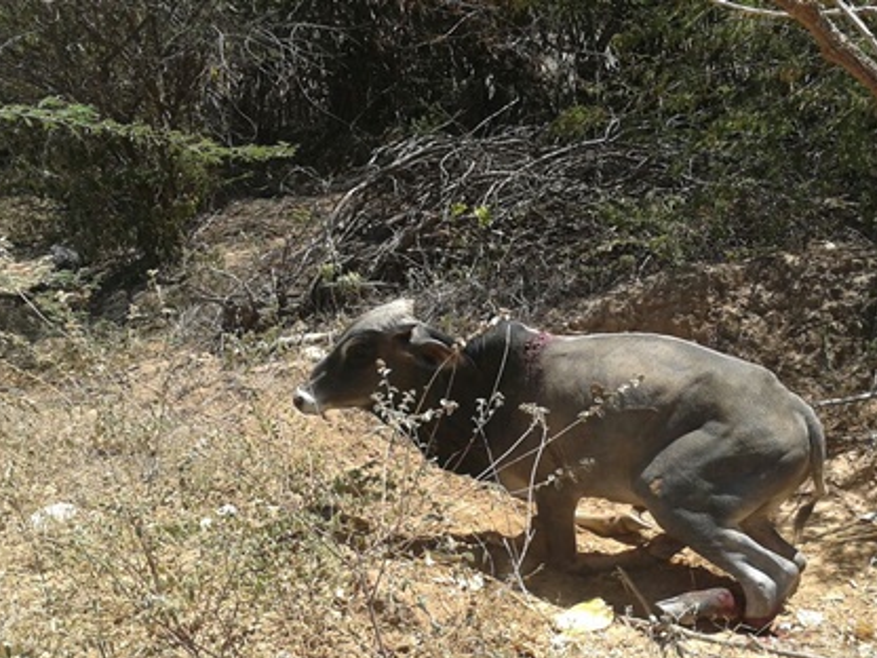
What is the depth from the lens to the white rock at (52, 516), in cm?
500.4
